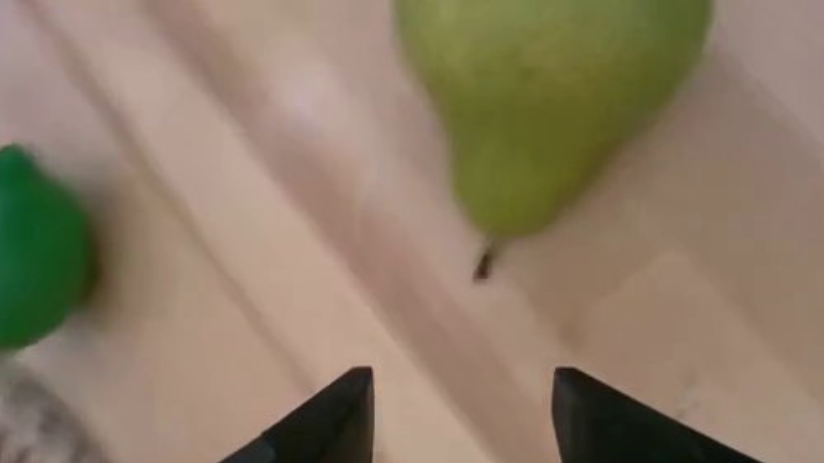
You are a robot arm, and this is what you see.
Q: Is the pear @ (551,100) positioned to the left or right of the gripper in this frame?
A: To bring the tool in line with the pear @ (551,100), nudge it right.
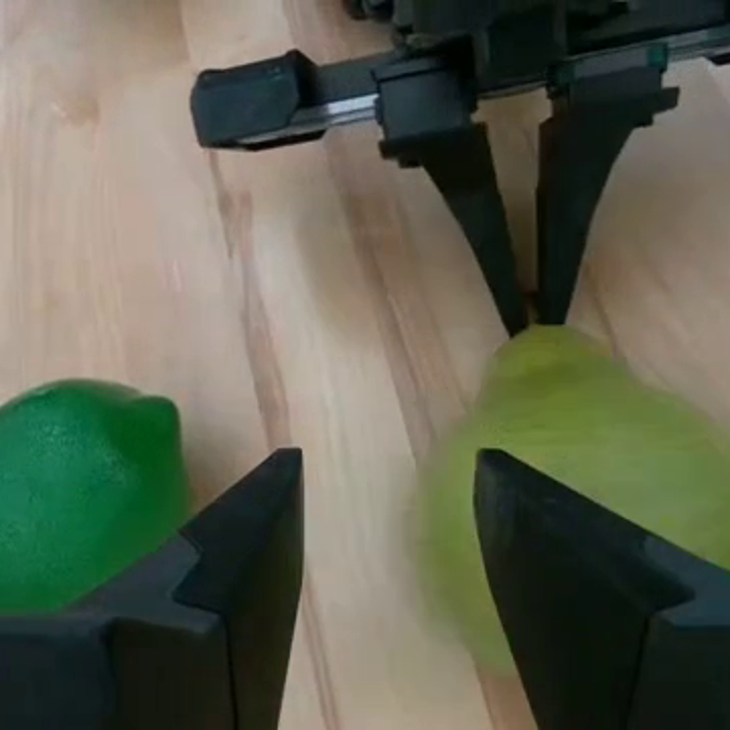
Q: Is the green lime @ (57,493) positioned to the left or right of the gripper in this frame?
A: To bring the tool in line with the green lime @ (57,493), nudge it left.
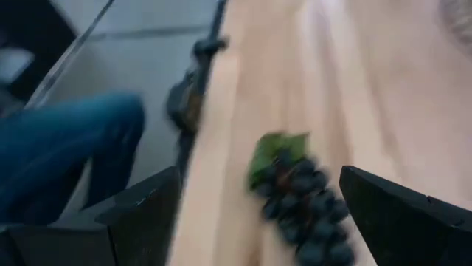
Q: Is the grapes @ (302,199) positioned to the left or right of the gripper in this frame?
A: To bring the tool in line with the grapes @ (302,199), nudge it right.
